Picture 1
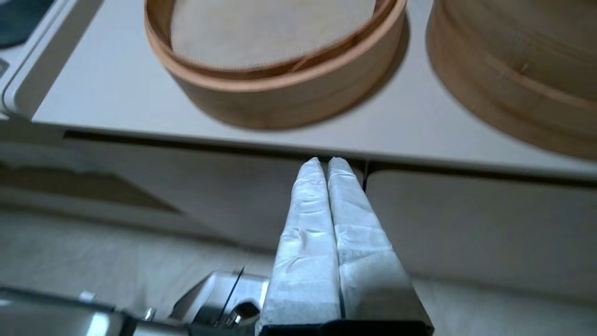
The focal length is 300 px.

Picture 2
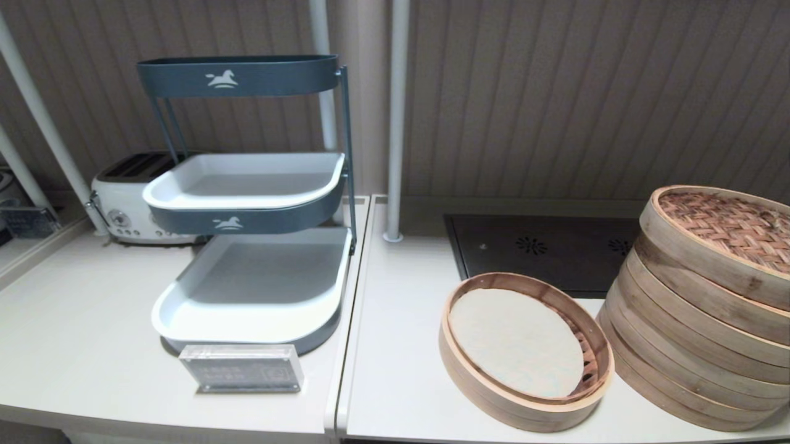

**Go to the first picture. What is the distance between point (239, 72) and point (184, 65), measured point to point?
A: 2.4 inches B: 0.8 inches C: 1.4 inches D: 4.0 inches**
A

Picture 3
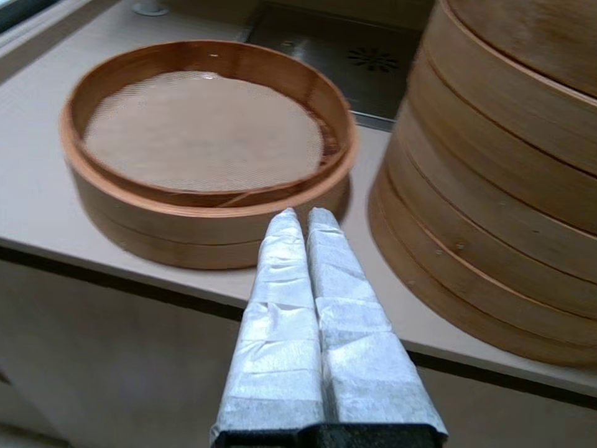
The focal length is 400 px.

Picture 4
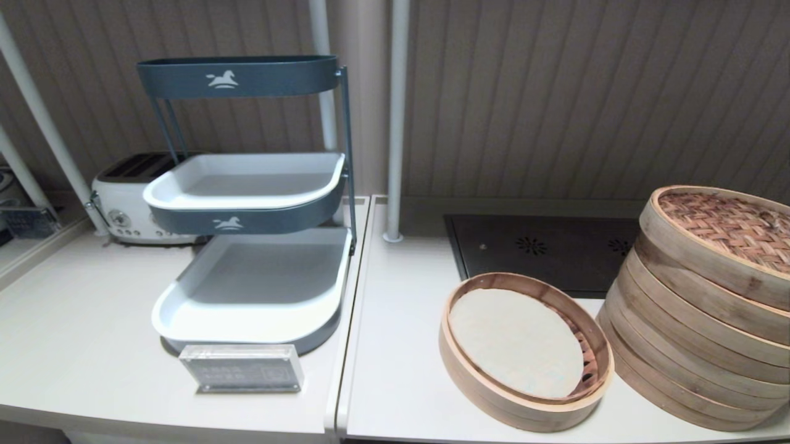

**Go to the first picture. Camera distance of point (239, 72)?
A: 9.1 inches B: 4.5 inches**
A

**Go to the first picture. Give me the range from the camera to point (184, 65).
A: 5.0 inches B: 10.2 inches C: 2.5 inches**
B

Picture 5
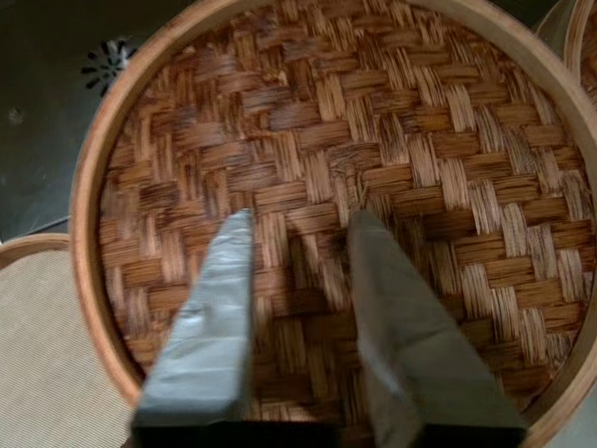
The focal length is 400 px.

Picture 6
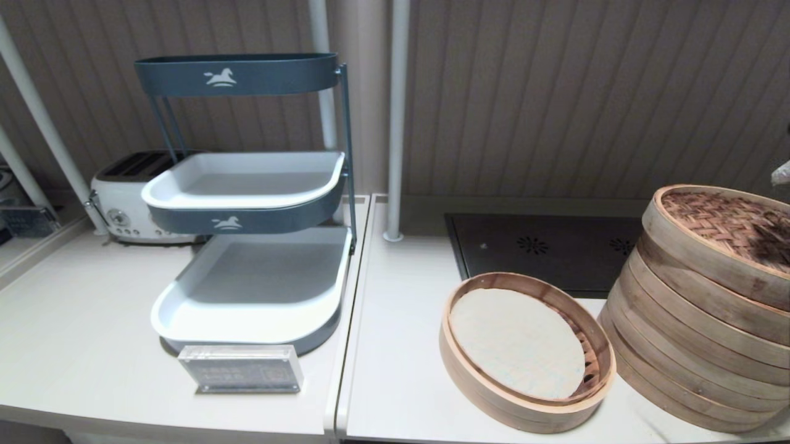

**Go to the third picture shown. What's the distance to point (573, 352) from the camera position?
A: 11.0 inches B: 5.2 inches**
A

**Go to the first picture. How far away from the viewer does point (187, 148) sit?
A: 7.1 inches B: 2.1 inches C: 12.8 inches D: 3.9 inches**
C

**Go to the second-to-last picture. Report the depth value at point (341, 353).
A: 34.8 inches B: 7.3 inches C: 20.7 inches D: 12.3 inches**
B

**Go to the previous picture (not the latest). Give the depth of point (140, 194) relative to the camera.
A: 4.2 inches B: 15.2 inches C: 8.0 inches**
C

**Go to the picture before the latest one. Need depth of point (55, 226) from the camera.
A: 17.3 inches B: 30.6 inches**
A

